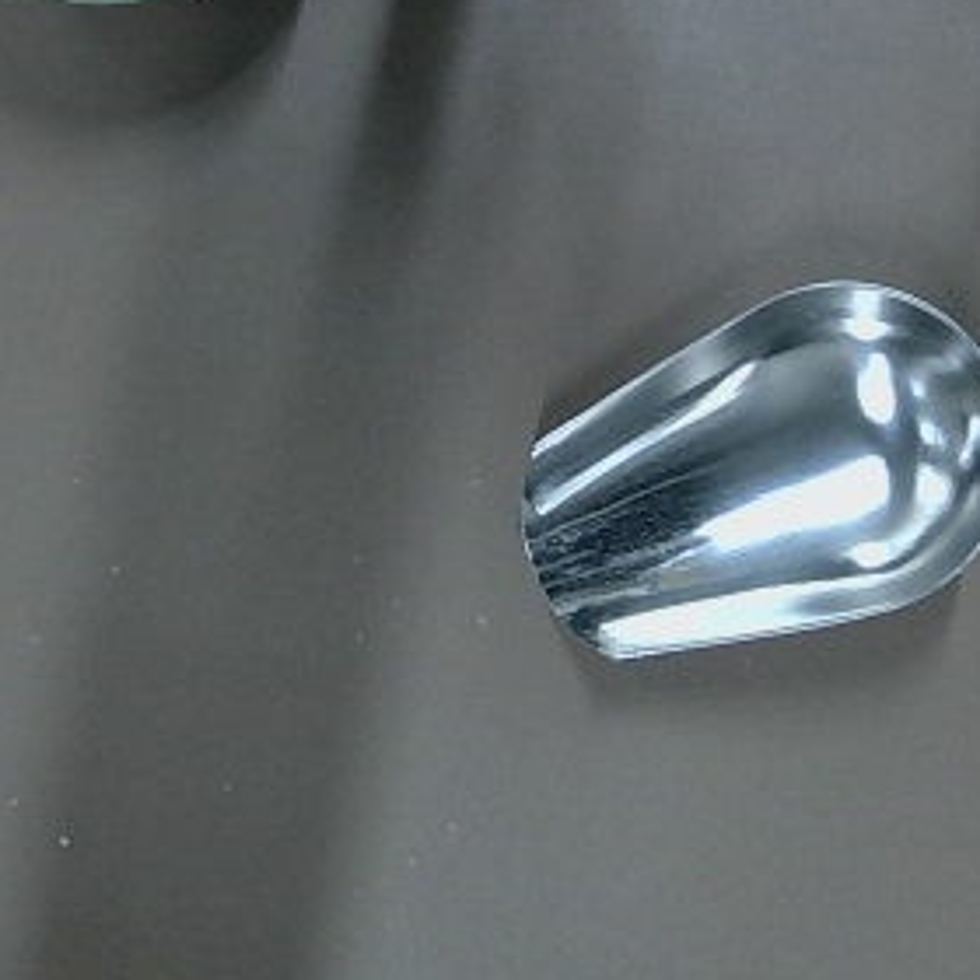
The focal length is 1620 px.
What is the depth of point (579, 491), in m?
0.49
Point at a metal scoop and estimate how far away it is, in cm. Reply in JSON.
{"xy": [810, 463], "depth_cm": 48.6}
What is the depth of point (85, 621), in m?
0.50
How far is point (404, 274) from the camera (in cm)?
51.4
